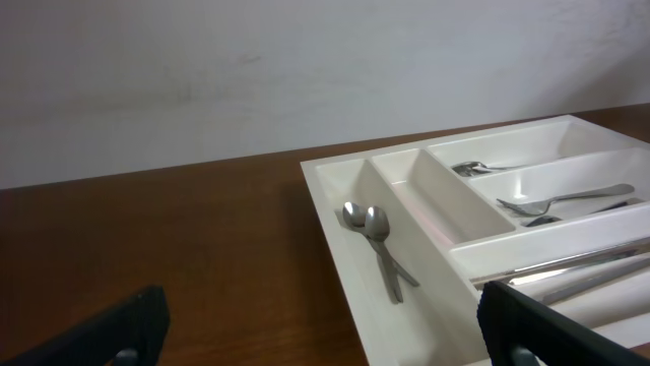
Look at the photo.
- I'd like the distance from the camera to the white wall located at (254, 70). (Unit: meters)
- Roughly 0.554 m.
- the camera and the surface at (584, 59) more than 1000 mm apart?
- No.
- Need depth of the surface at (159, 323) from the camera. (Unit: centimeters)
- Roughly 9.1 cm.
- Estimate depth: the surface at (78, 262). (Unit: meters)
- Roughly 0.395 m.
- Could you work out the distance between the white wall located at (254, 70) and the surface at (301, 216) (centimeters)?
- Roughly 27.5 cm.
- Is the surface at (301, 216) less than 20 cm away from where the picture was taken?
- No.
